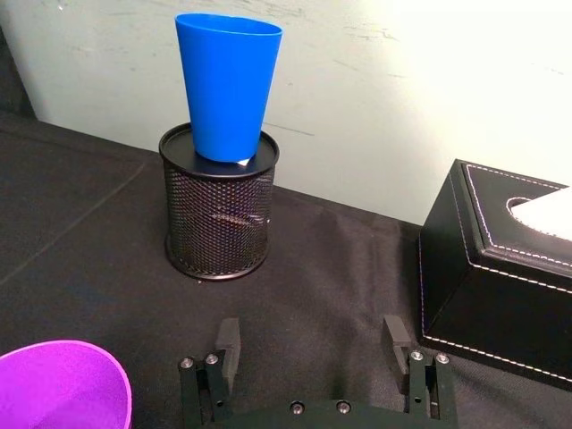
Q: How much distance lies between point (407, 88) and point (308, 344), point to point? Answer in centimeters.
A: 45.0 centimeters
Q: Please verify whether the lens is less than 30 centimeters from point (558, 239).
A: Yes
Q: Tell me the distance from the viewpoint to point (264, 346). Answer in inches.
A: 9.3 inches
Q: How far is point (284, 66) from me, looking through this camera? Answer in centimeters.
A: 58.2 centimeters
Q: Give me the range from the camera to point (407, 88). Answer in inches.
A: 21.4 inches
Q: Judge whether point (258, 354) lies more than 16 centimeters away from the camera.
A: Yes
